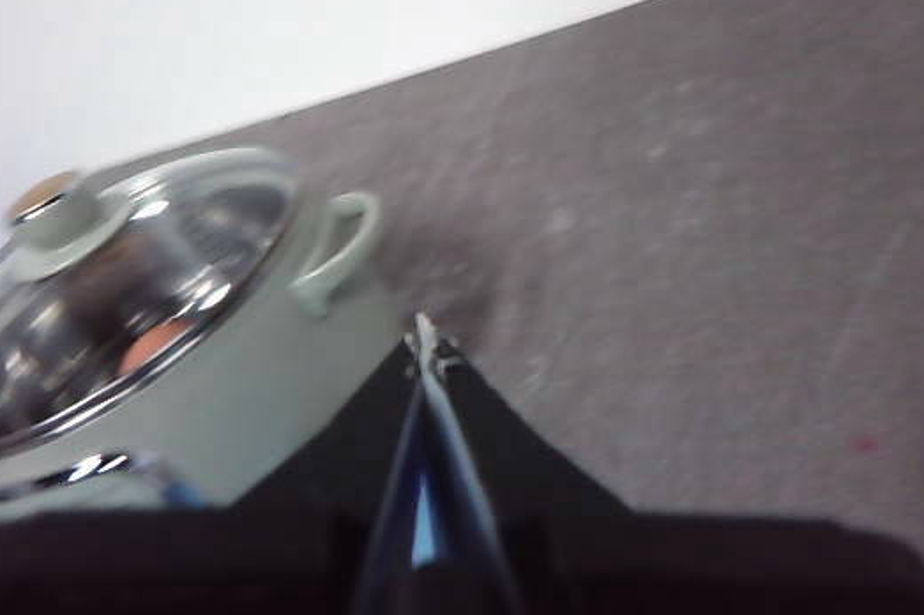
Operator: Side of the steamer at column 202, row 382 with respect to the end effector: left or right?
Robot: left
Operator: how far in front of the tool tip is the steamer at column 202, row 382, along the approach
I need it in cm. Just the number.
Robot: 17.2
